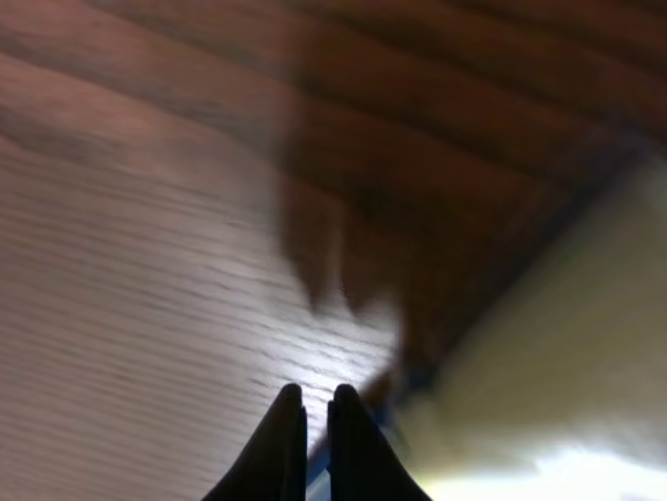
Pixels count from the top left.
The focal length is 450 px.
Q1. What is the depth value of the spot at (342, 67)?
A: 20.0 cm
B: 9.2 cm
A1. B

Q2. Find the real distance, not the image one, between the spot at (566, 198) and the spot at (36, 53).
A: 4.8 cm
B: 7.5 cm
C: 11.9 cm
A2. C

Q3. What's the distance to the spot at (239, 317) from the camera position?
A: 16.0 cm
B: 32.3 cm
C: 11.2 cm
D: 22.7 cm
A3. C

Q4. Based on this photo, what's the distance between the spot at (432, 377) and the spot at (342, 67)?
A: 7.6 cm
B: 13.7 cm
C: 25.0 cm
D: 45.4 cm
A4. A

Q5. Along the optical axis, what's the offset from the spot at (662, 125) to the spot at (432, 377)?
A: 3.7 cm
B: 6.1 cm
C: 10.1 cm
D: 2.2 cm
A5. D

